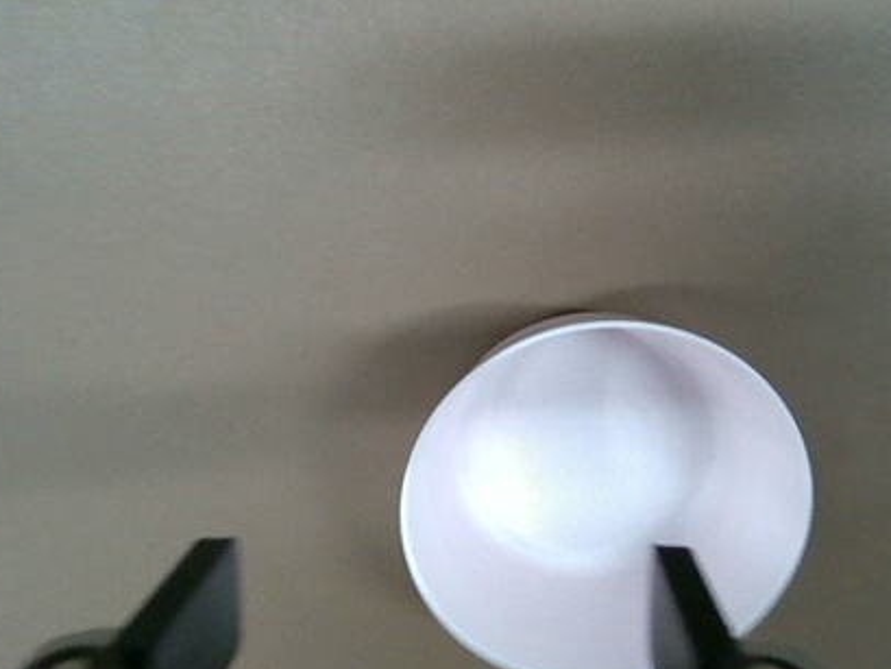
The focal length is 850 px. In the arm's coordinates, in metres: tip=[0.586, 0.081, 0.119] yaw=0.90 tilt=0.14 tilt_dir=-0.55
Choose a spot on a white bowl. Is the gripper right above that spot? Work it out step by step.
White bowl: at (608, 439)
Where the gripper would land: (458, 403)
Error right in the image: about 0.049 m
Error up in the image: about -0.016 m
Image right, in the arm's axes = (cos(yaw), sin(yaw)) = (cos(0.90), sin(0.90)) = (0.622, 0.783)
Image up, in the arm's axes = (-sin(yaw), cos(yaw)) = (-0.783, 0.622)
Move = error right * image right + error up * image up = 0.049 * (0.622, 0.783) + (-0.016) * (-0.783, 0.622) = (0.043, 0.028) m
Goal = tip + move = (0.586, 0.081) + (0.043, 0.028) = (0.629, 0.109) m
Distance to move = sqrt(0.043^2 + 0.028^2) = 0.051 m
Lined up (within 0.02 m)? 0.051 >= 0.02, so no
